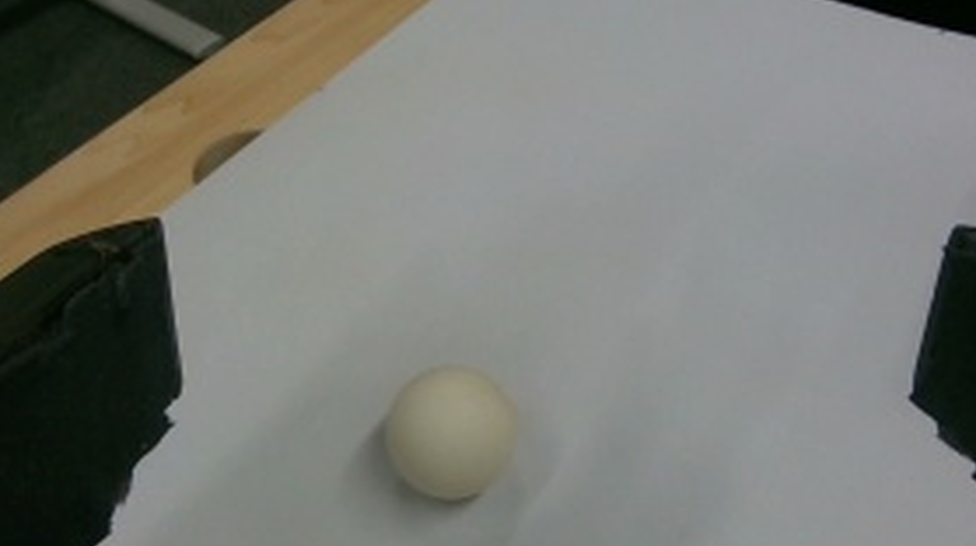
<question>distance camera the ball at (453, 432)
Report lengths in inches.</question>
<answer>8.6</answer>
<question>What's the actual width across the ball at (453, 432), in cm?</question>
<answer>4.1</answer>
